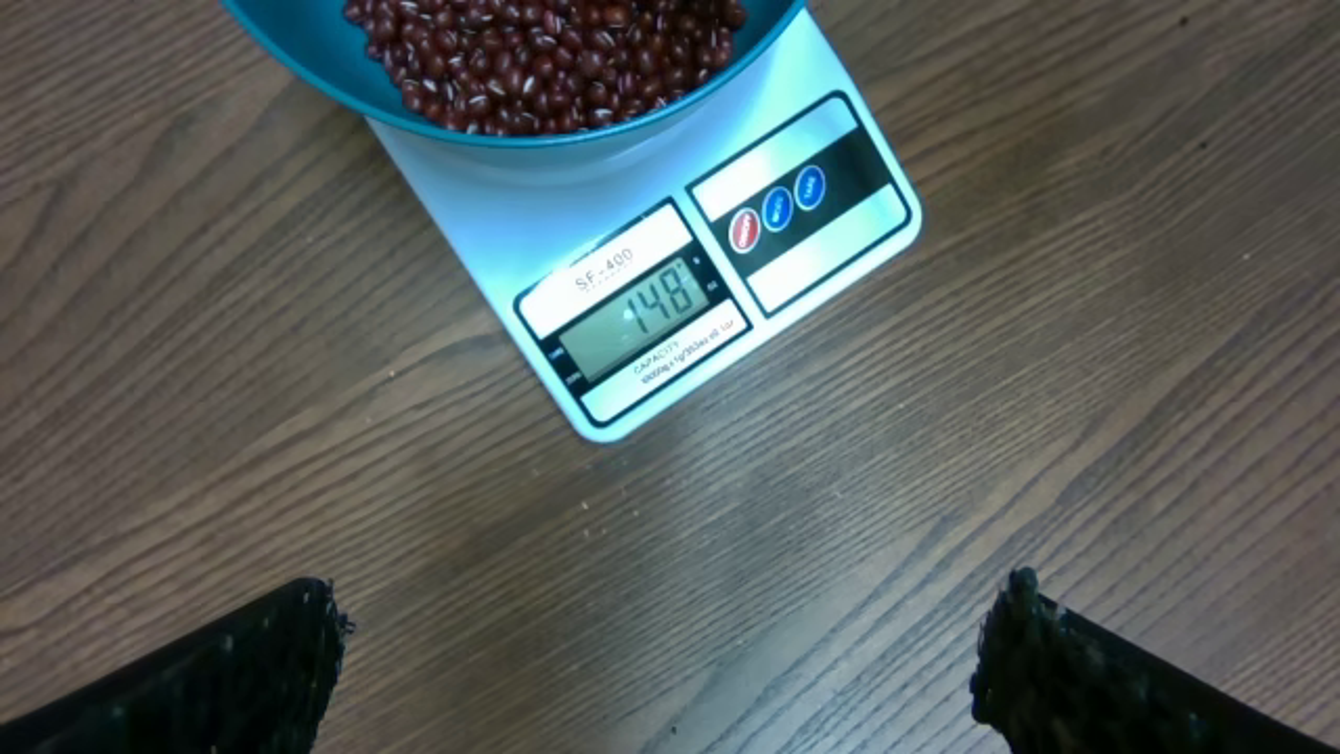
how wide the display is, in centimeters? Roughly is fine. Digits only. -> 2
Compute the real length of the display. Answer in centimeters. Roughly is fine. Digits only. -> 5
